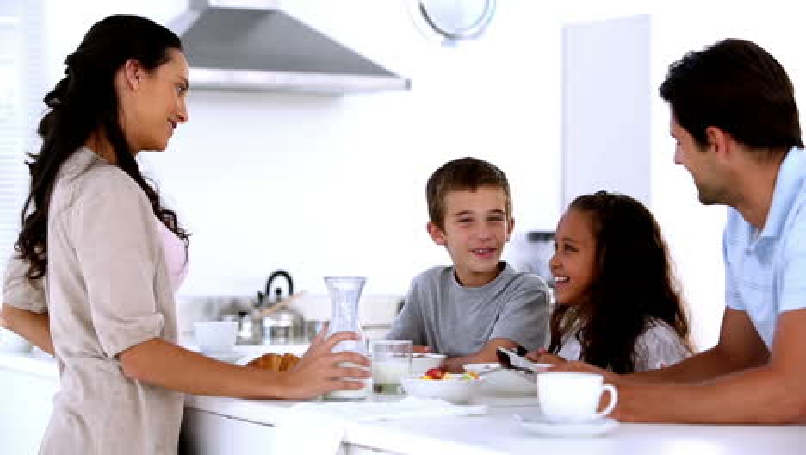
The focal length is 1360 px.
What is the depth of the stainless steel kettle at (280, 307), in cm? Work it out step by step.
Opposite edges: (277, 269), (284, 344)
Real size ≈ 29.4 cm
Size in pixels = √((284 - 277)² + (344 - 269)²) = 75 px
Distance = focal length × real size / size in pixels = 1360 × 29.4 / 75 = 533.1 cm
